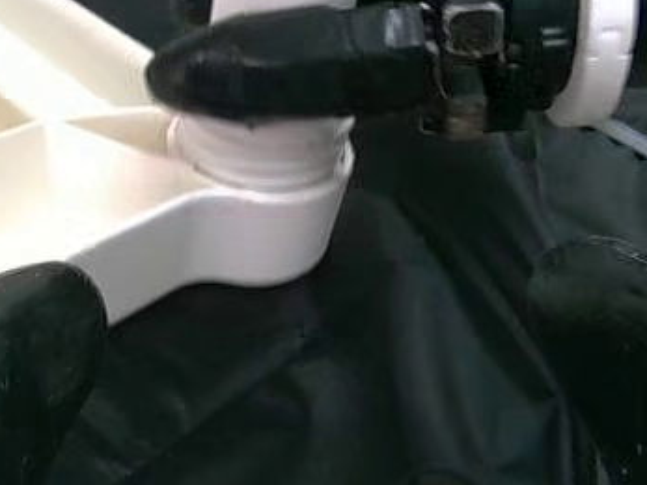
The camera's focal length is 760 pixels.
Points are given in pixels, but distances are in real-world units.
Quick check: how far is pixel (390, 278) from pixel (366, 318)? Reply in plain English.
Taking depth into account, pixel (390, 278) and pixel (366, 318) are 18 mm apart.

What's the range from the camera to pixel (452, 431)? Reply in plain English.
Pixel (452, 431) has a depth from the camera of 190 mm.

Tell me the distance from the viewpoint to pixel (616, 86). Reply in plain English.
The depth of pixel (616, 86) is 173 mm.

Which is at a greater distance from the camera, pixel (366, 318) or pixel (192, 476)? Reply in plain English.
Of pixel (366, 318) and pixel (192, 476), the more remote from the camera is pixel (366, 318).

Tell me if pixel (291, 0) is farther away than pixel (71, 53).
nope

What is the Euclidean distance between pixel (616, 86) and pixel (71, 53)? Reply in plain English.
The distance of pixel (616, 86) from pixel (71, 53) is about 156 mm.

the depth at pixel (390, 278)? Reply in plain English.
The estimated depth of pixel (390, 278) from the camera is 225 mm.

